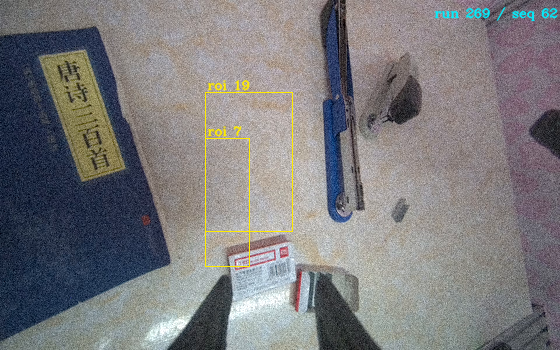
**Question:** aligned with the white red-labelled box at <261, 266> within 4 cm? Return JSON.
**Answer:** {"estimate": false}

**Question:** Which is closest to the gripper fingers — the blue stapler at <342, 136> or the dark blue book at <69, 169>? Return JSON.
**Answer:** {"estimate": "dark blue book"}

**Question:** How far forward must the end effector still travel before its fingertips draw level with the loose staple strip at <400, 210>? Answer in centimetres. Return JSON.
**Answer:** {"estimate_cm": 18.7}

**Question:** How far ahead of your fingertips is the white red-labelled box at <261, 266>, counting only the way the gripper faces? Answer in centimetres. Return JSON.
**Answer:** {"estimate_cm": 7.6}

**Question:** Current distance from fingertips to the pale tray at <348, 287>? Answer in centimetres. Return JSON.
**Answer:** {"estimate_cm": 19.4}

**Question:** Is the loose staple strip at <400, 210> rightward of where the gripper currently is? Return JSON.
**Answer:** {"estimate": true}

